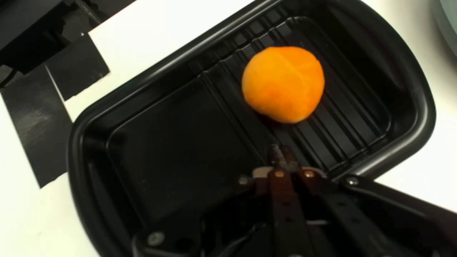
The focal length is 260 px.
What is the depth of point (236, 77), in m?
0.216
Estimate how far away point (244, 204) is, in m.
0.120
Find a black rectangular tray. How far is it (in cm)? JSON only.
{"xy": [153, 153], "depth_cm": 21.3}
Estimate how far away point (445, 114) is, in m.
0.198
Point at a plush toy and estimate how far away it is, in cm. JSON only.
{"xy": [284, 84], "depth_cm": 16.8}
